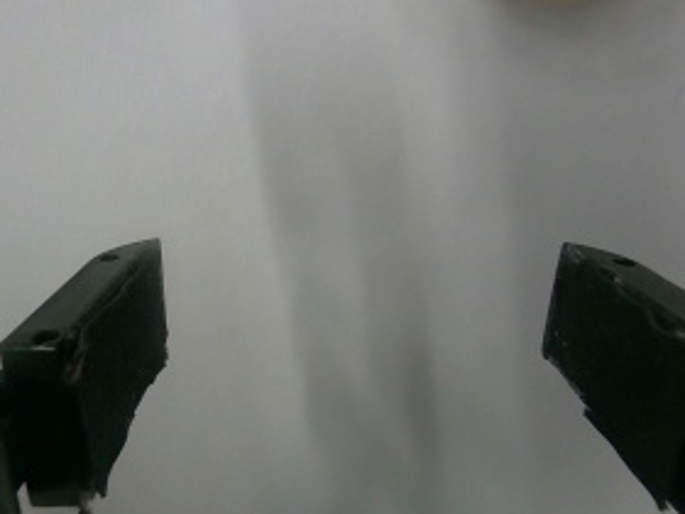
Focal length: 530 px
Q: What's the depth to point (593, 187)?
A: From the lens, point (593, 187) is about 15.4 centimeters away.
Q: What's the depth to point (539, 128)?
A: From the lens, point (539, 128) is about 14.9 centimeters away.
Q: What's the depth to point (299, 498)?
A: From the lens, point (299, 498) is about 18.0 centimeters away.
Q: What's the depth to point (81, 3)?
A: From the lens, point (81, 3) is about 13.8 centimeters away.
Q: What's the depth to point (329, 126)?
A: From the lens, point (329, 126) is about 14.8 centimeters away.
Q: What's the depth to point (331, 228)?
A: From the lens, point (331, 228) is about 15.6 centimeters away.
